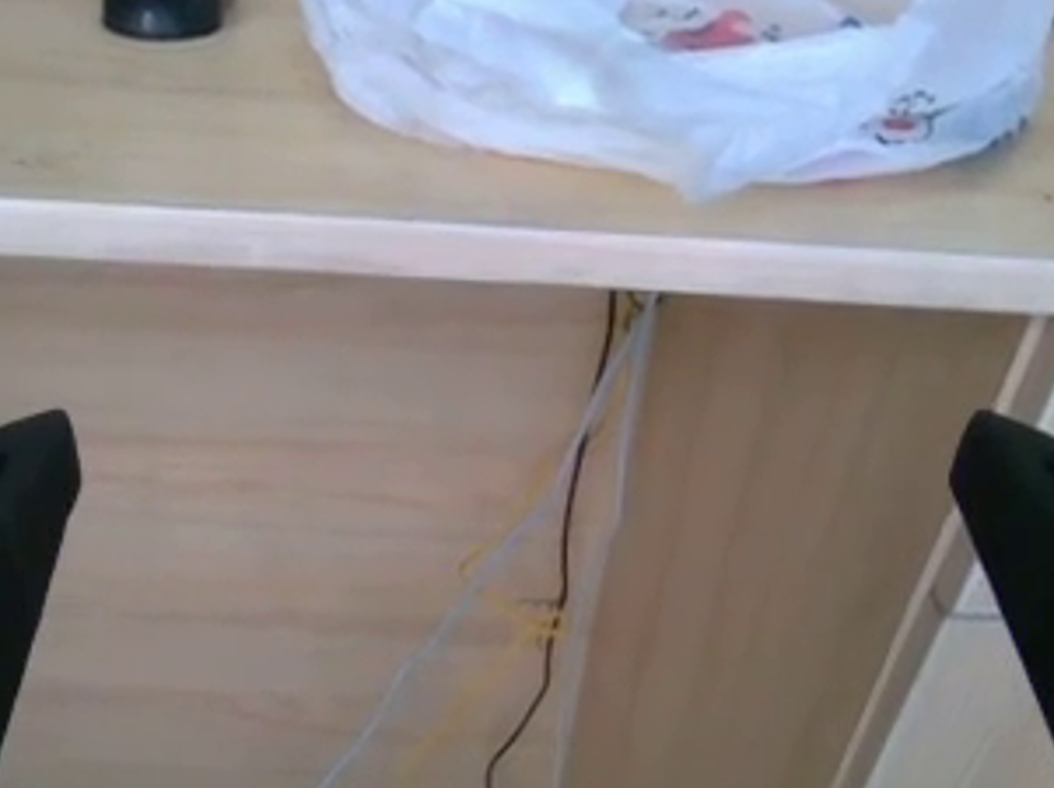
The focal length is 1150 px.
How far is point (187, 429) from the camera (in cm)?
90.4
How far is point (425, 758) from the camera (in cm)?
115.8
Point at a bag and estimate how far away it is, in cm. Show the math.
Position in the image: (709, 15)
Opposite edges: (306, 21), (1052, 21)
Span in the image = 1052 − 306 = 746 px
True span ≈ 27.9 cm
Depth = focal length × true span / span in the image = 1150 × 27.9 / 746 = 43.0 cm
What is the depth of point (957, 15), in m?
0.382
